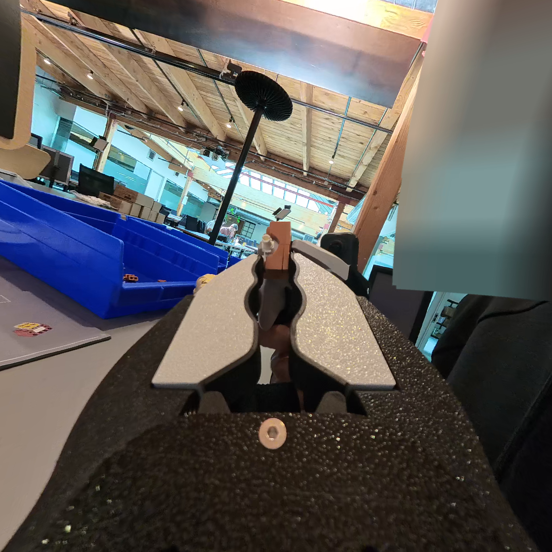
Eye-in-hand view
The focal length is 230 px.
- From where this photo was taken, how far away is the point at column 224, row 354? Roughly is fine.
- 7 cm
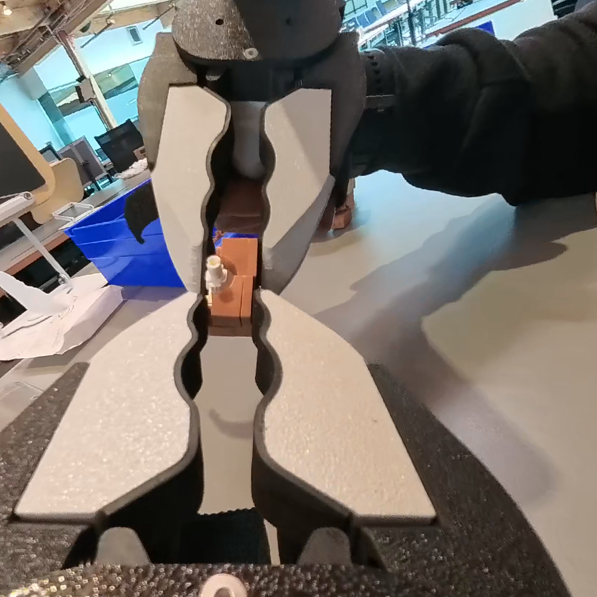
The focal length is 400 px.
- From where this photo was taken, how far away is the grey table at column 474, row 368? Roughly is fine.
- 24 cm
